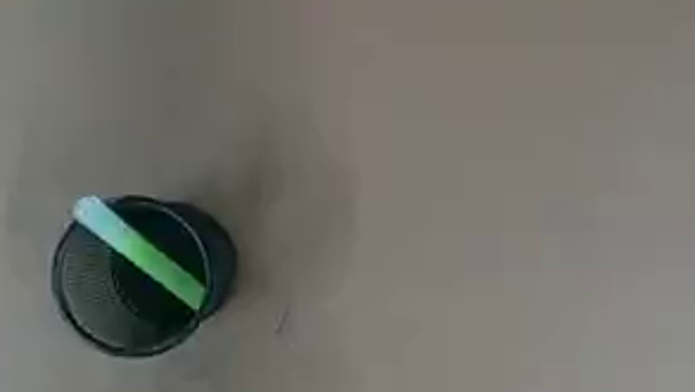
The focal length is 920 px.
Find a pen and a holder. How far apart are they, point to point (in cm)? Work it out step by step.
Pen: at (143, 255), depth ≈ 52.7 cm
Holder: at (117, 310), depth ≈ 57.6 cm
Offset in the image plane ≈ 4.7 cm
Depth offset = 57.6 - 52.7 = 4.9 cm
Straight-line distance = √(offset in the image plane² + depth offset²) = √(4.7² + 4.9²) = 6.8 cm
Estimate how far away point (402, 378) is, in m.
0.610
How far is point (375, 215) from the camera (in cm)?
60.7
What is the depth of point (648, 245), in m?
0.608
